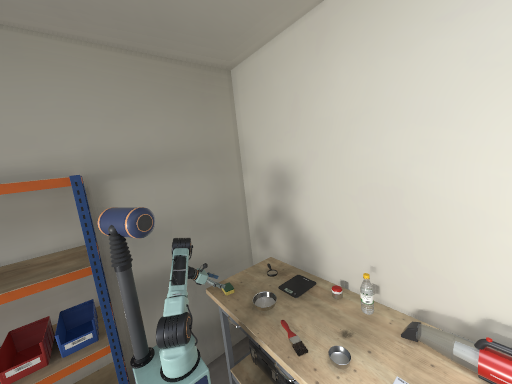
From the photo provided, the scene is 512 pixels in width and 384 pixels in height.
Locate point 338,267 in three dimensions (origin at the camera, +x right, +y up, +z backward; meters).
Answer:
(0.542, -0.496, -1.394)

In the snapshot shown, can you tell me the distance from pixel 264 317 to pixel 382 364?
0.575 m

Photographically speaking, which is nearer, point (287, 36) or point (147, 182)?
point (287, 36)

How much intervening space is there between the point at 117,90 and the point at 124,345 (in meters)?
1.760

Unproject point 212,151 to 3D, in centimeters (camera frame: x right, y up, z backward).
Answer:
(-37.9, 35.3, -184.7)

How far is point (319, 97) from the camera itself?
1.285 meters

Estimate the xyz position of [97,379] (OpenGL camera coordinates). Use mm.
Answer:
(-1001, -1184, -1341)

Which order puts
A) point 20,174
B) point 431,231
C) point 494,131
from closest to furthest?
point 494,131 < point 431,231 < point 20,174

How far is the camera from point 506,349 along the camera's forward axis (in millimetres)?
732

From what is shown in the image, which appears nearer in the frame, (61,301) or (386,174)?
(386,174)

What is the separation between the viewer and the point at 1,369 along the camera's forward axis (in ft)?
3.008

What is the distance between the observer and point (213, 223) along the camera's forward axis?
6.198 feet

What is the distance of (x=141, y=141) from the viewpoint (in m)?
1.503

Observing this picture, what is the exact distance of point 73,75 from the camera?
1.263 metres

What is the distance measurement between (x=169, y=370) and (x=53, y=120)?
4.689 feet

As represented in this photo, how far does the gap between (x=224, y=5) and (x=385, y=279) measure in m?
1.711

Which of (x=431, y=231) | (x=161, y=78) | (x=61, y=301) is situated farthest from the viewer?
(x=161, y=78)

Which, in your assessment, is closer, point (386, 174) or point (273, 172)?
point (386, 174)

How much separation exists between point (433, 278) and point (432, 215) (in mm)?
305

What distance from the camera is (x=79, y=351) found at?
104.3cm

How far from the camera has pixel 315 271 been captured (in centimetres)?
155.5

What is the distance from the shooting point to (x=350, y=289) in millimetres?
1353

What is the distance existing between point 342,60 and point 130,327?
1.588m
